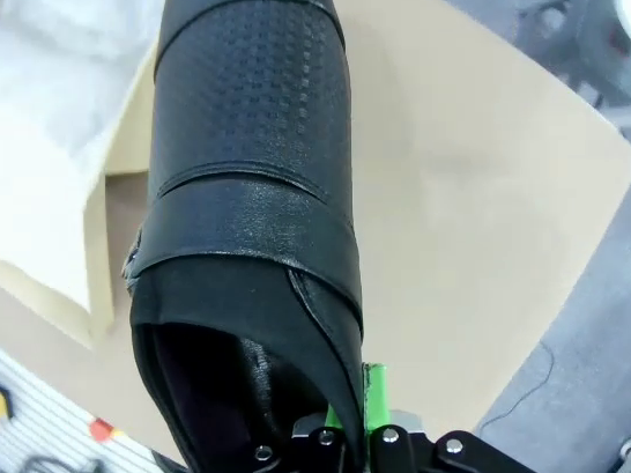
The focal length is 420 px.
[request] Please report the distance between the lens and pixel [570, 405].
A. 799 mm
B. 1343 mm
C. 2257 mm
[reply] B.
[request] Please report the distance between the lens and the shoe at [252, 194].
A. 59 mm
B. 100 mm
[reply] B.
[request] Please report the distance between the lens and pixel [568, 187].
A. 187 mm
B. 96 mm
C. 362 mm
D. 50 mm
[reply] C.
